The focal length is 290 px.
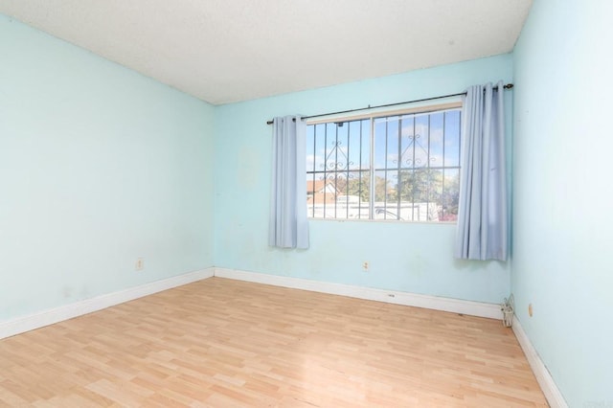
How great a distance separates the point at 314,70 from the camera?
122 inches

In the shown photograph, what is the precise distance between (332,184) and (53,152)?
8.92 ft

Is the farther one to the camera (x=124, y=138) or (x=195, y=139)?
(x=195, y=139)

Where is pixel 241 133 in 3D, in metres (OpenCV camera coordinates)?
(-0.91, -0.99, 4.08)

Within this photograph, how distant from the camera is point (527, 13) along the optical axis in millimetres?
2139

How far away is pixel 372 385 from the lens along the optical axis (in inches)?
65.2

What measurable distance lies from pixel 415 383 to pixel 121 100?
3.58 metres

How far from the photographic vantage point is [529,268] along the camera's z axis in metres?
2.05

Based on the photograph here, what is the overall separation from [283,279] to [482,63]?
317 cm

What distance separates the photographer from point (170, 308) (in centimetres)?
288

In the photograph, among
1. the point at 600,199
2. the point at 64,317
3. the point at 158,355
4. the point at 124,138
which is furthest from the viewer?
the point at 124,138

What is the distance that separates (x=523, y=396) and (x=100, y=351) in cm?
263

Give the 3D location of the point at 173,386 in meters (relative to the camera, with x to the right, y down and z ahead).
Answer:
(-0.74, 1.02, 1.63)

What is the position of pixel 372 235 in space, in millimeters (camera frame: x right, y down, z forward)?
(729, 346, 3234)

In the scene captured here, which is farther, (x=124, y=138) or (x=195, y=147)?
(x=195, y=147)

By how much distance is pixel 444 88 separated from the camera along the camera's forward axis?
2920 millimetres

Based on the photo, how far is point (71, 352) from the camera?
6.53ft

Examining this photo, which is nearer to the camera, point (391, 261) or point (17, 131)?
point (17, 131)

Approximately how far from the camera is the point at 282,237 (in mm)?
3609

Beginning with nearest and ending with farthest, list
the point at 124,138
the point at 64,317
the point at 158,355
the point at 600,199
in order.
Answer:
1. the point at 600,199
2. the point at 158,355
3. the point at 64,317
4. the point at 124,138

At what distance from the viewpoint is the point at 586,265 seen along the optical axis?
1222 mm

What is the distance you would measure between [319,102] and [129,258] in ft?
9.15

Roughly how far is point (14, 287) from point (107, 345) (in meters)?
0.92
